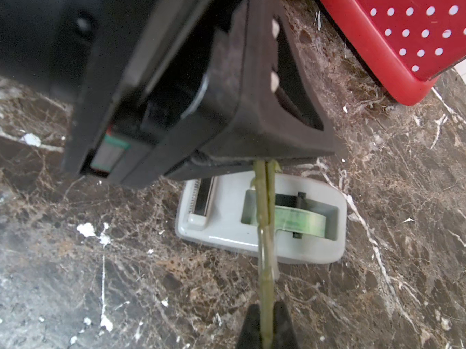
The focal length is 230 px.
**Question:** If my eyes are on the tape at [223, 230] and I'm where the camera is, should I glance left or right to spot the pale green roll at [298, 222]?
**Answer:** right

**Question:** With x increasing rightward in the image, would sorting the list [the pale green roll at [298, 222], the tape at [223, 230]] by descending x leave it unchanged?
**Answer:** yes

